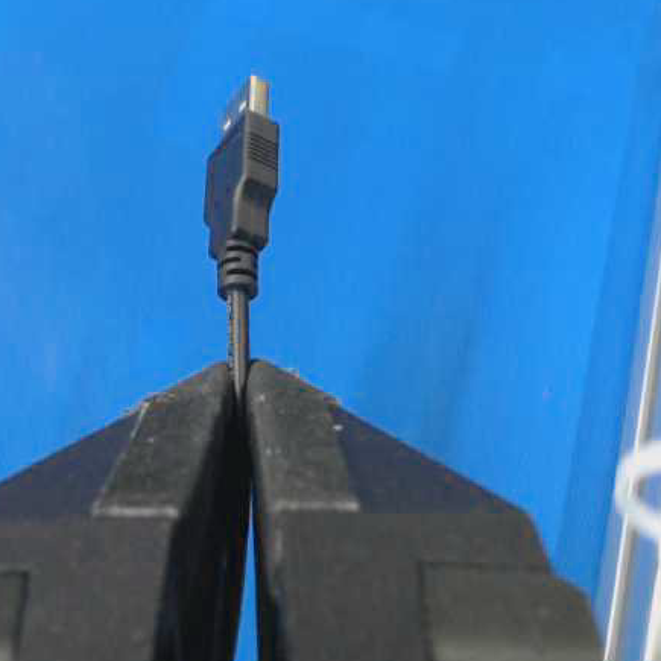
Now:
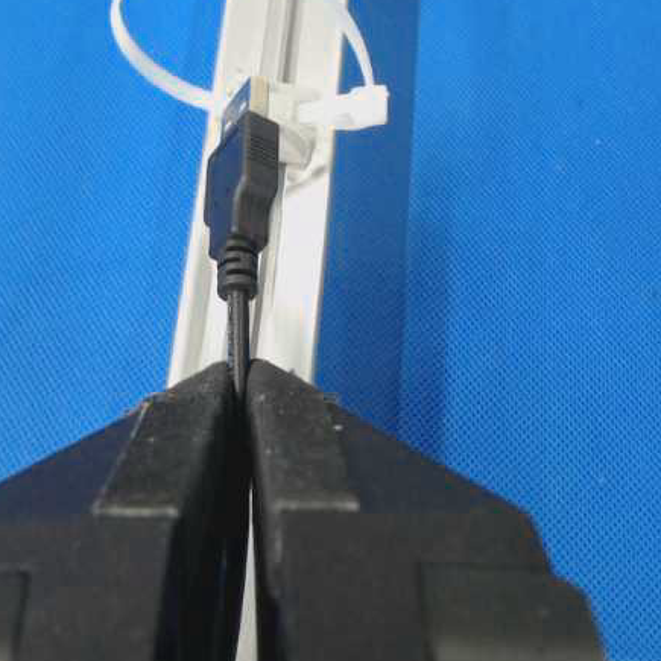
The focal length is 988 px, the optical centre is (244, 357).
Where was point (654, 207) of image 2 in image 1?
out of view
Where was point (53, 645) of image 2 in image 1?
on the gripper
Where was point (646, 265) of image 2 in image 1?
out of view
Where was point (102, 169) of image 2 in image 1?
hidden
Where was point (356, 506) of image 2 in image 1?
on the gripper
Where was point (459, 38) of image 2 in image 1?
out of view
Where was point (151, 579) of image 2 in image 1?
on the gripper
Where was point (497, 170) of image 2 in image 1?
out of view
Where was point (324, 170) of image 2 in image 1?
out of view
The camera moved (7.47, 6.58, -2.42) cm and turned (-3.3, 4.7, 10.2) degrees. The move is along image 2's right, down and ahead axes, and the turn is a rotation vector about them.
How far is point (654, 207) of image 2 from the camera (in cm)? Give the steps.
Same point in image 1: out of view, so can't triangulate
Estimated depth ≈ 24.8 cm
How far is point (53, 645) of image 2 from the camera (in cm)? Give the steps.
Same point in image 1: it moves with the camera, so can't triangulate
Estimated depth ≈ 6.9 cm
